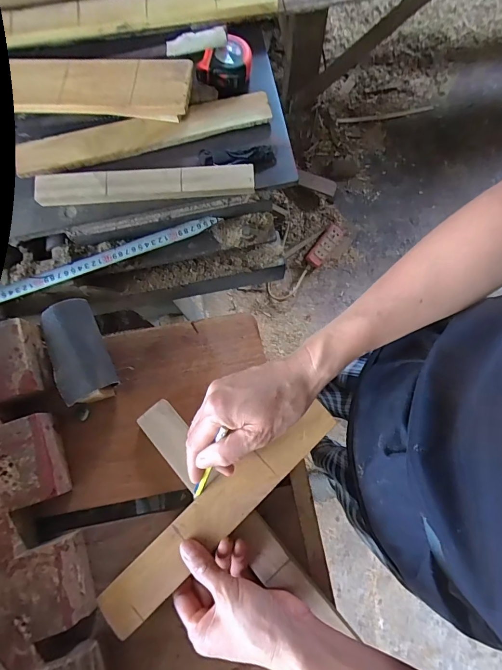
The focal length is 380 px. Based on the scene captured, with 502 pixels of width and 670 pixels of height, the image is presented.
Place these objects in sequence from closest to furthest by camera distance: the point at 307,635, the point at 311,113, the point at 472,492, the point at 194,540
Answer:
the point at 472,492
the point at 307,635
the point at 194,540
the point at 311,113

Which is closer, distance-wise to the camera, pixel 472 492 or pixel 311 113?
pixel 472 492

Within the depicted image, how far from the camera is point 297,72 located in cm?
125.4

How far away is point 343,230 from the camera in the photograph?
1.34 metres

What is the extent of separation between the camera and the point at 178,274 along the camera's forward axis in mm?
594

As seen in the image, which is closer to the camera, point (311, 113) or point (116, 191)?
point (116, 191)

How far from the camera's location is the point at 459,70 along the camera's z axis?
4.848 feet

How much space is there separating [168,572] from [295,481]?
146 mm

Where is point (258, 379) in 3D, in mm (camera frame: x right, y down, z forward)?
(6, 37, 315)

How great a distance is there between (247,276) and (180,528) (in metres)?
0.38

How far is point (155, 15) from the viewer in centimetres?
55.5

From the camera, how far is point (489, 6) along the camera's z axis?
1543 mm

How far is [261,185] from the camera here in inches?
20.69

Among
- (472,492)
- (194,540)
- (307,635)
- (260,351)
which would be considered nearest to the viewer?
(472,492)

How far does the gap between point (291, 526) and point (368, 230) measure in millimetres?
1175

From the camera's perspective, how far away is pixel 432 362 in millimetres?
296

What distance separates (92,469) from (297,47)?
132.2 cm

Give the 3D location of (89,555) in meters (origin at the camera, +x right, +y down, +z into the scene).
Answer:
(-0.163, 0.222, 0.386)

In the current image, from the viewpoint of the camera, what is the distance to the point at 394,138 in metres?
1.43

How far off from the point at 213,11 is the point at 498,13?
5.510 feet

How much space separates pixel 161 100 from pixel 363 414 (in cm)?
46.6

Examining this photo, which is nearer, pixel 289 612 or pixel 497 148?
pixel 289 612

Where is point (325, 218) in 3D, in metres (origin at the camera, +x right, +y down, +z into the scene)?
(0.263, -0.409, 1.346)
